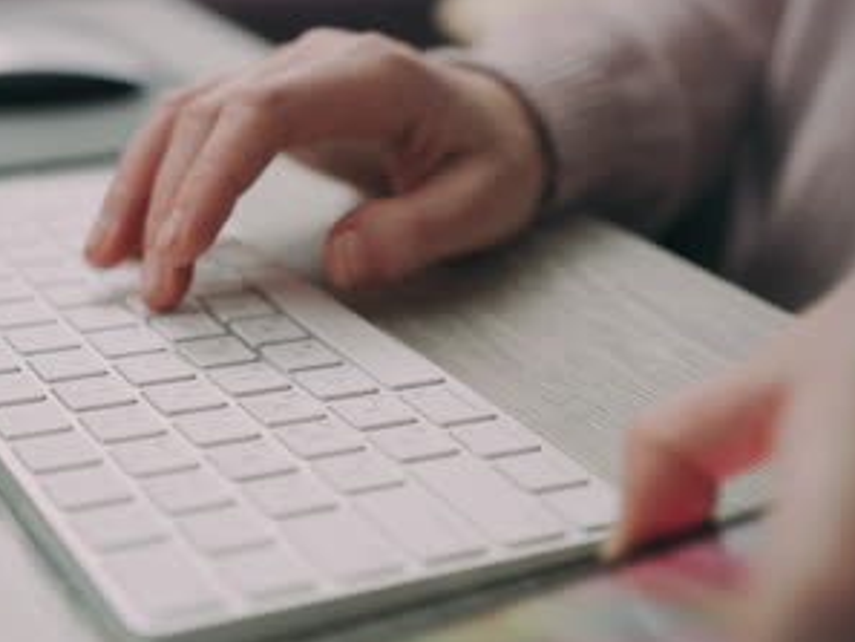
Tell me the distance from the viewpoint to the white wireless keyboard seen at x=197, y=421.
59.6 centimeters

